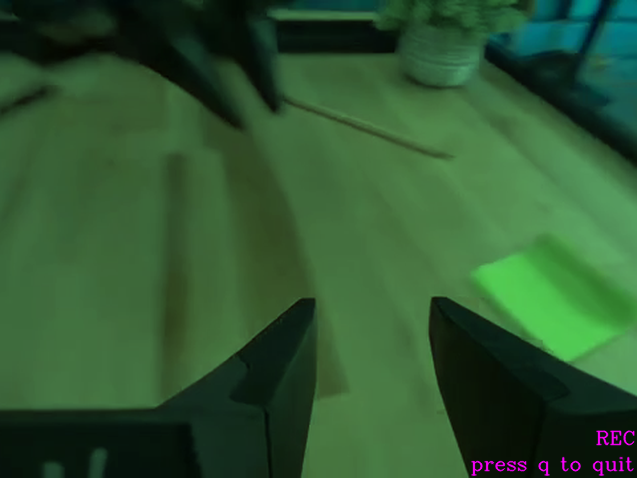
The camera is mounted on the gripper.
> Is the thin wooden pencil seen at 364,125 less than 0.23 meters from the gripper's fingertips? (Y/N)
N
